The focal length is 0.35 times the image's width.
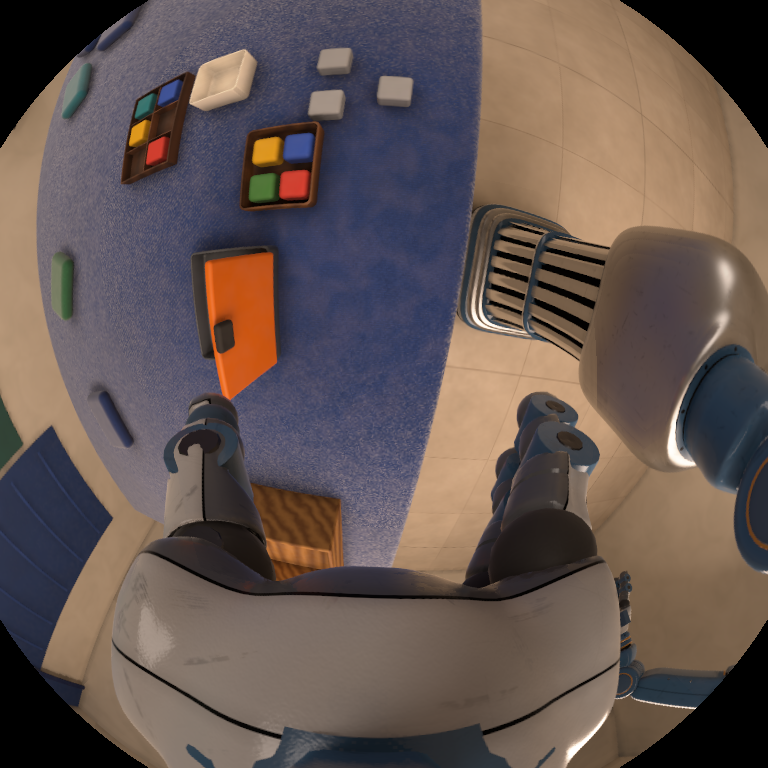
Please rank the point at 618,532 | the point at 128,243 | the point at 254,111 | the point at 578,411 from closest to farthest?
the point at 254,111
the point at 128,243
the point at 578,411
the point at 618,532

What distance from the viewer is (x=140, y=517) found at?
2041 mm

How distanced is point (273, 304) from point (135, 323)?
1.398ft

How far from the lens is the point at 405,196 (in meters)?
0.34

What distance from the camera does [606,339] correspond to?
313 mm

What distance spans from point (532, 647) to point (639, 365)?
1.269 ft

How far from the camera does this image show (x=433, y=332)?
1.446 ft

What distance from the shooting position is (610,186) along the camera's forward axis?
0.75 metres

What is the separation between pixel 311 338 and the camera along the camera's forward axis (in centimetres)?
45.4

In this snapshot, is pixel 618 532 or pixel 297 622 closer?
pixel 297 622

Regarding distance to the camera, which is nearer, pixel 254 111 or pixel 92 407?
pixel 254 111

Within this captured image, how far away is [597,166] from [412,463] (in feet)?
5.20

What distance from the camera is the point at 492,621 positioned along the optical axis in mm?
24

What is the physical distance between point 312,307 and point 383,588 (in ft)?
1.45

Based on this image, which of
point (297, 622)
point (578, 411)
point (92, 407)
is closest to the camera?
point (297, 622)

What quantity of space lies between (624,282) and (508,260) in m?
0.52

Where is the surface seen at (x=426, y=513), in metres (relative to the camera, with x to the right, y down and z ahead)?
(0.321, 0.979, 1.877)

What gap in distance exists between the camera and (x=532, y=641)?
2.1 centimetres

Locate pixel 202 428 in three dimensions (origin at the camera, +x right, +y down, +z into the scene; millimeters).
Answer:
(-61, 15, 77)

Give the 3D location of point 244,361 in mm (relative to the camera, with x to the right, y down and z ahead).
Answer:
(-189, -31, 334)

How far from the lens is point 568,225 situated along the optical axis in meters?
0.90

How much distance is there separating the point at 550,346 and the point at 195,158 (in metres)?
1.52

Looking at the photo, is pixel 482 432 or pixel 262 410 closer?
pixel 262 410
